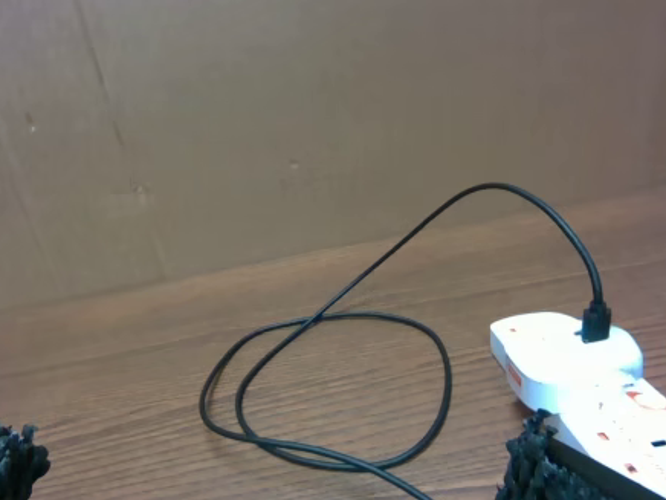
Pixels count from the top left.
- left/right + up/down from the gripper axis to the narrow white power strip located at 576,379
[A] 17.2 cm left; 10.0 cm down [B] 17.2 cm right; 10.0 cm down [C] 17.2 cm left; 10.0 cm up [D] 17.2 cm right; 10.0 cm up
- [B] 17.2 cm right; 10.0 cm down
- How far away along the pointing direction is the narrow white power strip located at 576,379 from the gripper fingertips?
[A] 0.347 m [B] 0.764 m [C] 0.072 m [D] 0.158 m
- [D] 0.158 m
